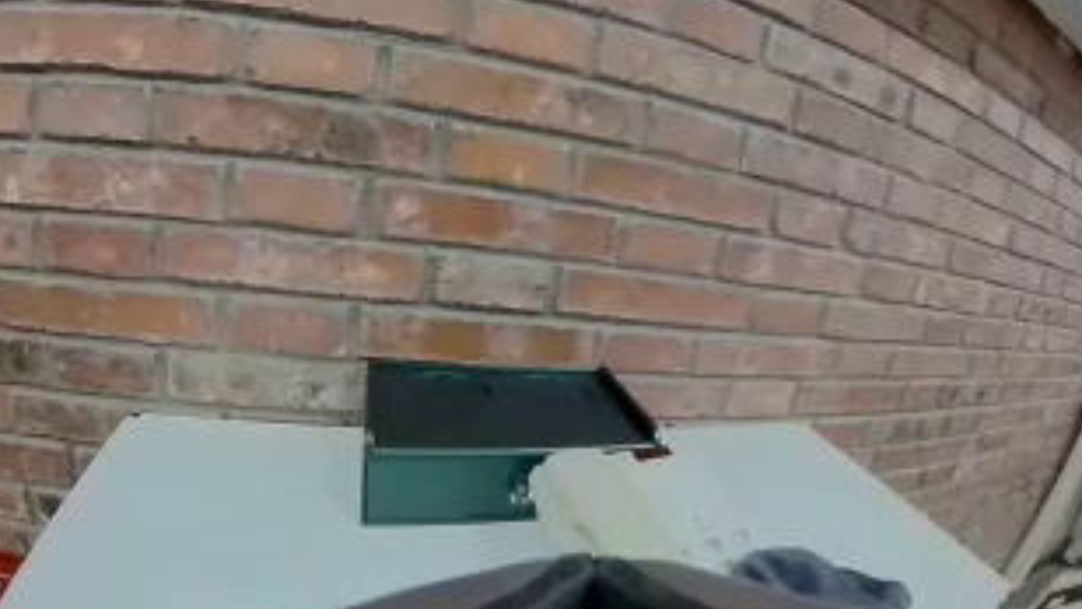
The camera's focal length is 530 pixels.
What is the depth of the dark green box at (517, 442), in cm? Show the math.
Physical span: about 23.7 cm
Edge pixels: (365, 442), (656, 442)
Span in pixels = 656 - 365 = 291 px
Depth = focal length * physical span / span in pixels = 530 * 23.7 / 291 = 43.2 cm
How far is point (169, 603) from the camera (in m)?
0.256
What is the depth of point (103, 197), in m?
0.357
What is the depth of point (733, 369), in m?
0.634
